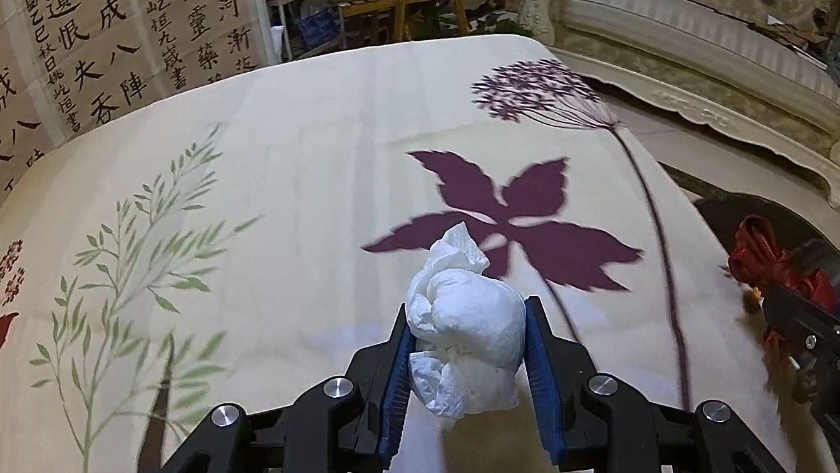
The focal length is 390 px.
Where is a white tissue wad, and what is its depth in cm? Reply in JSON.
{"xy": [465, 319], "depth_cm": 9.4}
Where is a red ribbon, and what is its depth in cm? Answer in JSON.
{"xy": [758, 263], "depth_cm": 13.5}
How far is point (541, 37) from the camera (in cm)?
149.0
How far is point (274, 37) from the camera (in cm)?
89.8
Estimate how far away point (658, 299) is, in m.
0.166
